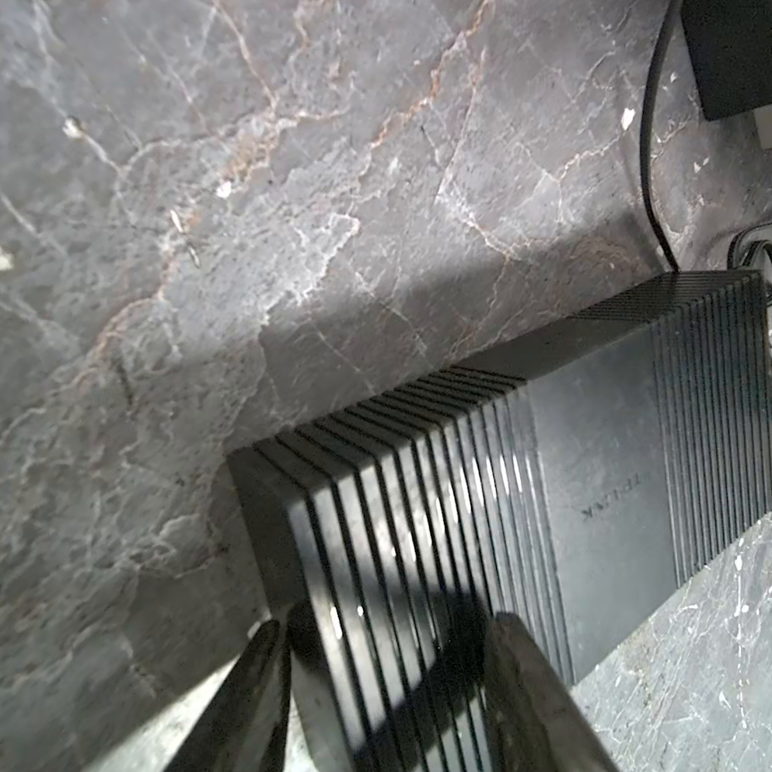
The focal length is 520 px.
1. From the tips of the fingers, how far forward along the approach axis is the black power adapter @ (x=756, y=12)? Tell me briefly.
Around 4 inches forward.
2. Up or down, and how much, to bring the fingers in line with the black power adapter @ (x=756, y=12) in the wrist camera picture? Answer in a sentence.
It's 4 inches up.
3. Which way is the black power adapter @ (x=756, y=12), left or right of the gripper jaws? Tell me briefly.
Right!
